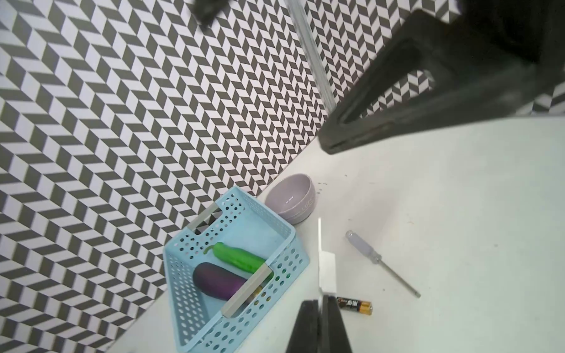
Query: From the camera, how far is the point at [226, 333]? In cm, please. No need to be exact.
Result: 31cm
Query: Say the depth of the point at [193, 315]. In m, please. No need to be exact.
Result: 0.35m
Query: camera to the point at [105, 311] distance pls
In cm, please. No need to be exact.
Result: 48cm
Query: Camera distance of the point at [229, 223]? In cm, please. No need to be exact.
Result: 54cm
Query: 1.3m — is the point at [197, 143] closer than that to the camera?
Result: yes
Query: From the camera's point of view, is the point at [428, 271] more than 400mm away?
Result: no
